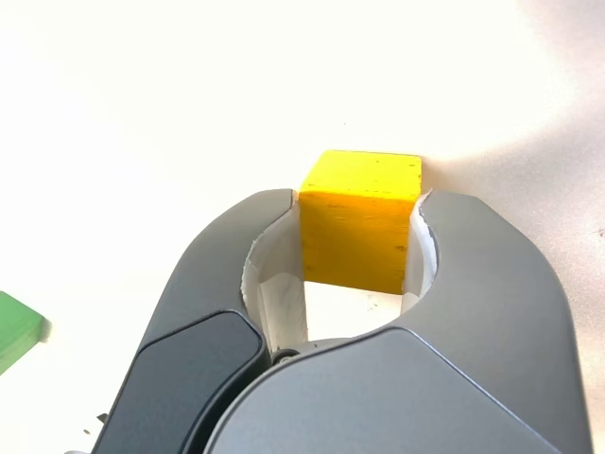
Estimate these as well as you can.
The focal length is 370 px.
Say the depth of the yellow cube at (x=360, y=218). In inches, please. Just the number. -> 4.5
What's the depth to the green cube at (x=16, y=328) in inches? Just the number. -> 10.8
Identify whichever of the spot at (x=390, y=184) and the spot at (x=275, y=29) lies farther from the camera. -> spot at (x=275, y=29)
